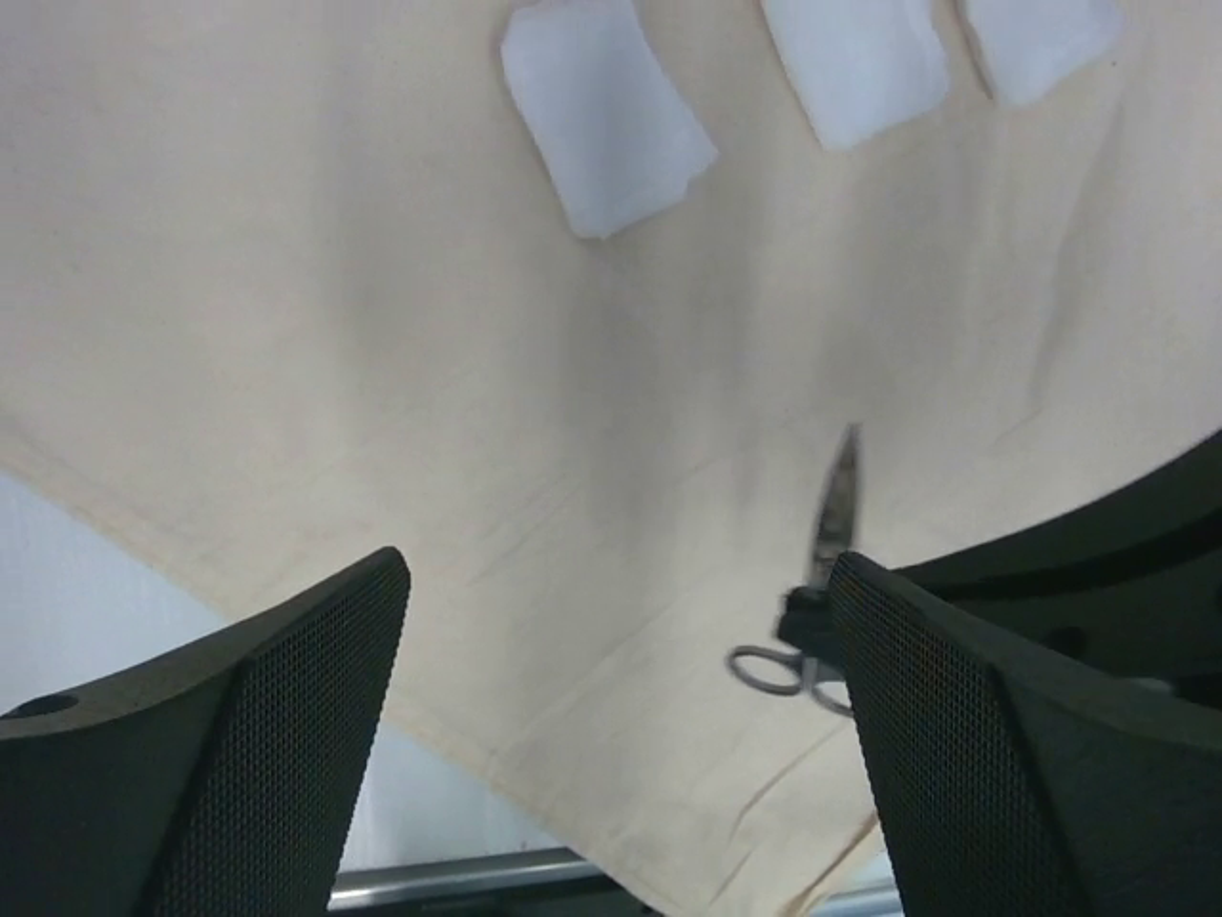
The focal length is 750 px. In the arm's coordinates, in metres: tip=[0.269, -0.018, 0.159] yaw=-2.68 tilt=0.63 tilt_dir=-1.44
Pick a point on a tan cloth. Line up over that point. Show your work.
Tan cloth: at (312, 329)
Going straight down, the gripper lands at: (531, 416)
Offset right in the picture: about -0.076 m
Offset up in the picture: about 0.034 m
Picture right, in the arm's axes = (cos(yaw), sin(yaw)) = (cos(-2.68), sin(-2.68)) = (-0.895, -0.445)
Picture up, in the arm's axes = (-sin(yaw), cos(yaw)) = (0.445, -0.895)
Move = offset right * picture right + offset up * picture up = -0.076 * (-0.895, -0.445) + 0.034 * (0.445, -0.895) = (0.083, 0.003) m
New position = tip + move = (0.269, -0.018) + (0.083, 0.003) = (0.352, -0.015) m
Length of the move = sqrt(0.083^2 + 0.003^2) = 0.083 m
Lined up already (within 0.02 m)? 0.083 >= 0.02, so no
